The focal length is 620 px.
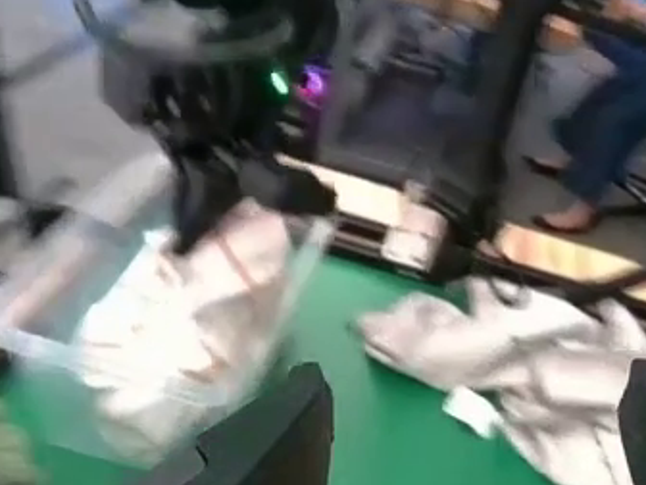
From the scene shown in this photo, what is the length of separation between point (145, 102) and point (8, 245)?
1774 millimetres

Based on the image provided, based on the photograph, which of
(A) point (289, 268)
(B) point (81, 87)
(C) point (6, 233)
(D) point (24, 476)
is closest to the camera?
(D) point (24, 476)

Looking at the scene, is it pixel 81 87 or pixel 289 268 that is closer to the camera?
pixel 289 268

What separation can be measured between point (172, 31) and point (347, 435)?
0.375 metres

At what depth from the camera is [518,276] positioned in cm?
77.0

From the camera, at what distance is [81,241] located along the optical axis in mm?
527

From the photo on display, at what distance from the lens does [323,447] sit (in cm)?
9.5

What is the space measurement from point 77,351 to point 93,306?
10.1 cm

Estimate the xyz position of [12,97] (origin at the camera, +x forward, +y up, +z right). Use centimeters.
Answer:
(255.8, 53.5, -114.0)

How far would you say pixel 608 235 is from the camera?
2.367 meters

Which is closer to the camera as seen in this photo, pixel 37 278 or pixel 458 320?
pixel 37 278

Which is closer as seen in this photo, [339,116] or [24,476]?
[24,476]

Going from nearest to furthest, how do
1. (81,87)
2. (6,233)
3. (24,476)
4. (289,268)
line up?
1. (24,476)
2. (289,268)
3. (6,233)
4. (81,87)

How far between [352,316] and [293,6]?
398 millimetres

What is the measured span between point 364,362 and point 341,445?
10.9cm

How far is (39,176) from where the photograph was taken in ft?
7.203

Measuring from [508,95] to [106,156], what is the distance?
197.1cm

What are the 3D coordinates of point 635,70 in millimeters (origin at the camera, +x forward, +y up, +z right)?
(2082, 607, 1094)

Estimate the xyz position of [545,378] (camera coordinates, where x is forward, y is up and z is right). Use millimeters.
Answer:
(598, -137, 225)

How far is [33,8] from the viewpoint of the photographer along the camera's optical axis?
3.209 metres

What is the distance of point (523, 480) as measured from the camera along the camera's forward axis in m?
0.544

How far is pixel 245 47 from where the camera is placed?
35.8 cm

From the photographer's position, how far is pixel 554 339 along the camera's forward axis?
63.9 centimetres
